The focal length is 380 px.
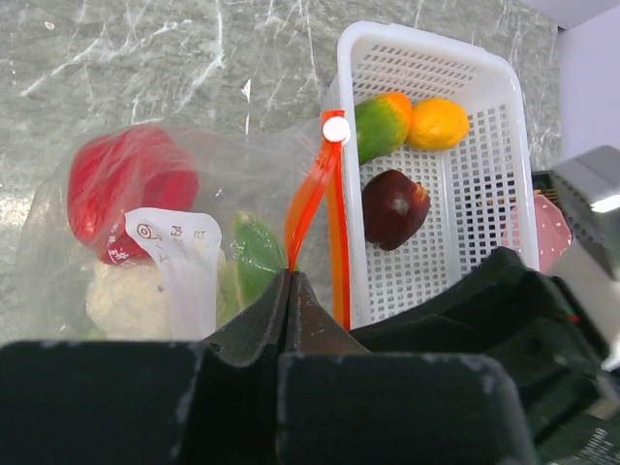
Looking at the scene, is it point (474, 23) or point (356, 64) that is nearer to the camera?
point (356, 64)

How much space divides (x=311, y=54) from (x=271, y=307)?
41.2 cm

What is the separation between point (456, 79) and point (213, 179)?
312mm

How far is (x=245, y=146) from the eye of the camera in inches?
15.63

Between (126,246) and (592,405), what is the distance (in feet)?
0.933

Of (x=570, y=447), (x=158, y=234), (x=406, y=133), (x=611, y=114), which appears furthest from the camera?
(x=611, y=114)

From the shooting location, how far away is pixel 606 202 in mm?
131

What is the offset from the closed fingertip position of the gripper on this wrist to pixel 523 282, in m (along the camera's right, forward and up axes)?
(0.105, 0.024, -0.004)

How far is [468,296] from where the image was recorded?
178mm

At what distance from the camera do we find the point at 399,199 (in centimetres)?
39.4

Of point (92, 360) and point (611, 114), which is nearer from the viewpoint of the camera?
point (92, 360)

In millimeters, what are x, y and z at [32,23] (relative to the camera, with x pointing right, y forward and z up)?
(-231, 314, 177)

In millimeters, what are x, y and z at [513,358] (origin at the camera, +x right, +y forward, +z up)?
(78, 144, -47)

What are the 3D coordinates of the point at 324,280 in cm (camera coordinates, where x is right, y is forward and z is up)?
(1.8, 43.1, -5.1)

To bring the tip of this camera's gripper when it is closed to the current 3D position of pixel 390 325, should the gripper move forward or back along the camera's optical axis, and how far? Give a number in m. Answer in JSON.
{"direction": "forward", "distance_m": 0.044}

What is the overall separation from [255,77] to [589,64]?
660mm

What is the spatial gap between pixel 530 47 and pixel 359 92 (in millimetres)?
435

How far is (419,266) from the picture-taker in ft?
1.622

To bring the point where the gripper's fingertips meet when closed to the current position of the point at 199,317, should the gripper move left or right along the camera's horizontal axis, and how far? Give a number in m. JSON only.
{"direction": "left", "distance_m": 0.075}

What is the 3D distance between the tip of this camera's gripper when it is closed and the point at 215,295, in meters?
0.161

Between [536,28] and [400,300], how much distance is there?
573mm

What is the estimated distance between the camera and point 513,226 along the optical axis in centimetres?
46.5

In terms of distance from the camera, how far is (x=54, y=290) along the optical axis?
310mm

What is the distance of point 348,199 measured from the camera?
33.2 cm

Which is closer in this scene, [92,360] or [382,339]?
[92,360]

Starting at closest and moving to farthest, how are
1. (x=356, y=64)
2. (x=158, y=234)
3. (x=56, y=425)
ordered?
(x=56, y=425) < (x=158, y=234) < (x=356, y=64)

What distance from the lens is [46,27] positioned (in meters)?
0.319
